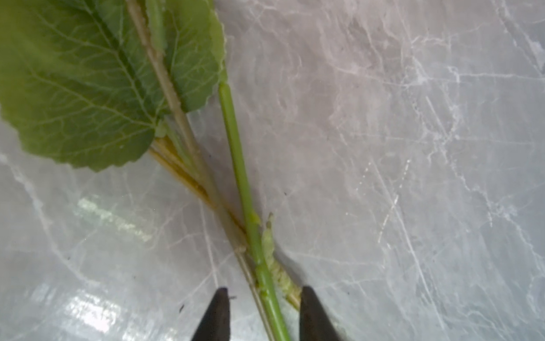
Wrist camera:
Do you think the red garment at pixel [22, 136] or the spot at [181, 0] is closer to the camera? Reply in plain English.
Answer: I don't see any red garment in this image.
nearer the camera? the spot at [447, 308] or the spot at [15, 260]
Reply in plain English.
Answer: Should be the spot at [15, 260].
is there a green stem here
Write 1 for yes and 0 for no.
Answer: 1
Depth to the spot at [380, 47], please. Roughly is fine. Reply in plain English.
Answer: The camera is 5 in from the spot at [380, 47].
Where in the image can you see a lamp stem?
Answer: I can't see the lamp stem here.
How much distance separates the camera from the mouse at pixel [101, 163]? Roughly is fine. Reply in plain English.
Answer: The camera can't see the mouse from here.
